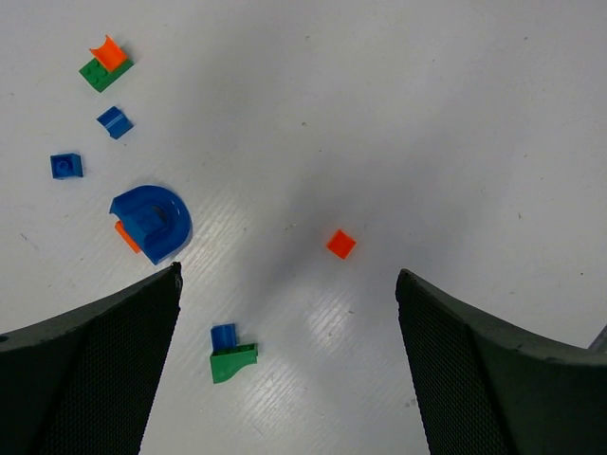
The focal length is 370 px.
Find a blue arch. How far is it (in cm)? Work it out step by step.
Location: (152, 220)
Edge pixels: (132, 188), (179, 248)
Apparent size = sqrt((179 - 132)**2 + (248 - 188)**2) = 76 px
Physical size ~ 5.0 cm
Distance from the camera = focal length * physical size / apparent size = 370 * 5.0 / 76 = 24.3 cm
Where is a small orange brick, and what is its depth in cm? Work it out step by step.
Location: (340, 244)
Edge pixels: (331, 237), (350, 251)
Apparent size = sqrt((350 - 331)**2 + (251 - 237)**2) = 24 px
Physical size ~ 1.7 cm
Distance from the camera = focal length * physical size / apparent size = 370 * 1.7 / 24 = 26.2 cm
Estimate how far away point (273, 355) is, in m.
0.271
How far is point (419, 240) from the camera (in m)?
0.278
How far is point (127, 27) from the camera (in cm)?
26.3
